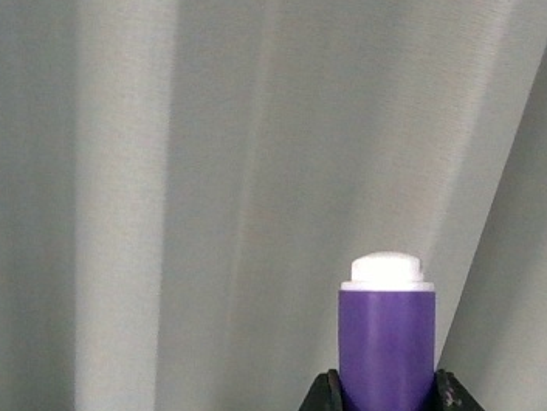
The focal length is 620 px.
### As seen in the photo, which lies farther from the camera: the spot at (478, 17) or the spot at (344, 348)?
the spot at (478, 17)

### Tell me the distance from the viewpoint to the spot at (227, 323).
38.2 cm

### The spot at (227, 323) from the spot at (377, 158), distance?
13.6 cm

